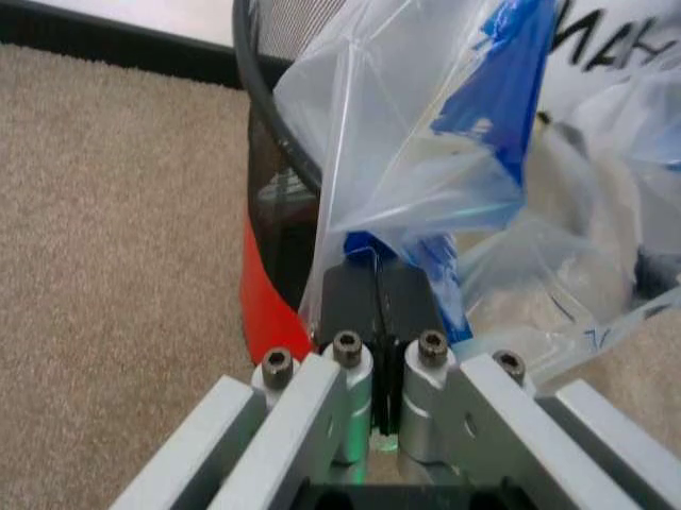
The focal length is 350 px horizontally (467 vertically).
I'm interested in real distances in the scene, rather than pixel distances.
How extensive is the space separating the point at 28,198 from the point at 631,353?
88.8 cm

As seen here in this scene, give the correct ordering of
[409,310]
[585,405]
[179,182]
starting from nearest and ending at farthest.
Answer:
[585,405]
[409,310]
[179,182]

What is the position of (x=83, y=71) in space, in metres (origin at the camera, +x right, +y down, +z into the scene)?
(-0.361, -0.200, 0.485)

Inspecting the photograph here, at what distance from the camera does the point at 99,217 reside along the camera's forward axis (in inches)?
15.75

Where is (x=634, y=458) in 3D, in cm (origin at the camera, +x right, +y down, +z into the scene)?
(5.4, 2.7, 6.2)

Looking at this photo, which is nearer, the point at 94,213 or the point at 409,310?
the point at 409,310

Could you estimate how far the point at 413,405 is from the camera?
0.091 meters

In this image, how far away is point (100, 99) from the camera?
47.2 cm

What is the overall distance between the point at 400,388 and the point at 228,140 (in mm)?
473

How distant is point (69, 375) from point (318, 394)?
0.364 m

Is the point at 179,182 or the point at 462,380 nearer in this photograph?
the point at 462,380

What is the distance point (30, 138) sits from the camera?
1.371ft

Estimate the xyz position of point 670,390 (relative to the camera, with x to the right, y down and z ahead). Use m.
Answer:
(0.553, 0.164, 0.568)

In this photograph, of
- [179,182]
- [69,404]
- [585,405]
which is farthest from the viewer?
[179,182]

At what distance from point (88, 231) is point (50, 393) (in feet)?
0.453

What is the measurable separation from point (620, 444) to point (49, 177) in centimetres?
52.8

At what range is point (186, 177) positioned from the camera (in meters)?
0.459

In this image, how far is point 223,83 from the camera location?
55.3cm

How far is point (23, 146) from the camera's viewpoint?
41.2 cm

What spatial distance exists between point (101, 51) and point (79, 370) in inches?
14.50

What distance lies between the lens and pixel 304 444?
65 millimetres

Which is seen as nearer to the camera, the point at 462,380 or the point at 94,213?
the point at 462,380

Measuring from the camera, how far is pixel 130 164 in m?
0.442
